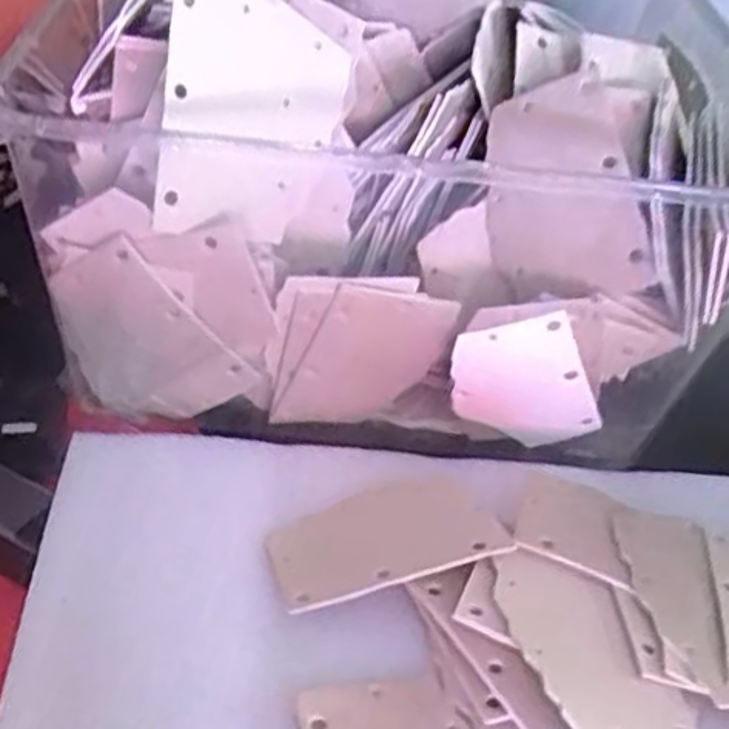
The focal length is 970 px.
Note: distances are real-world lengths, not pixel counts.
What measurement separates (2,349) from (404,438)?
604 millimetres

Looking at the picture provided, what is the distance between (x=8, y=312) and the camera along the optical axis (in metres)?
0.910

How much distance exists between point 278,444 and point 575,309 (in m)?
0.134

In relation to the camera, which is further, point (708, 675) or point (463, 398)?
point (463, 398)

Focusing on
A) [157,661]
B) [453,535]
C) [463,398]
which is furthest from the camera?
[463,398]

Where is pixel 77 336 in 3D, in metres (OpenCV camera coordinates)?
(-0.118, -0.012, 0.395)

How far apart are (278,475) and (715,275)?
0.600 feet

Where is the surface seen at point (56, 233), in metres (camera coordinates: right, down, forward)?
(-0.120, -0.051, 0.375)

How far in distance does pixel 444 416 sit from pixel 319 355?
70 mm

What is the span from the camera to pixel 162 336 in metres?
0.386

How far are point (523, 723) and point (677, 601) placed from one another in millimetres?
78

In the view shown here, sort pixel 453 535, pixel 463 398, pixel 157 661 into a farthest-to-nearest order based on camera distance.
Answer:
1. pixel 463 398
2. pixel 453 535
3. pixel 157 661

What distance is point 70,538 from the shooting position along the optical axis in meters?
0.357

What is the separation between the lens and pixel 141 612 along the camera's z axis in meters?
0.334

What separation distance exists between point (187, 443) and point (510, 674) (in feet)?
0.553

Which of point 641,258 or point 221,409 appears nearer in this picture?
point 641,258

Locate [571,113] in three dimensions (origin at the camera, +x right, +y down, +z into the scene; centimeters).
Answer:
(7.9, -9.6, 39.5)

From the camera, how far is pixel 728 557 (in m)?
0.381

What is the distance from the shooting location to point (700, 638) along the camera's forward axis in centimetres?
33.7

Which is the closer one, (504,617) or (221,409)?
(504,617)

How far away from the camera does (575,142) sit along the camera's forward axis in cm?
40.2

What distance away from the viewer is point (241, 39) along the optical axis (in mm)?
370

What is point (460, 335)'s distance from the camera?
38.6 centimetres
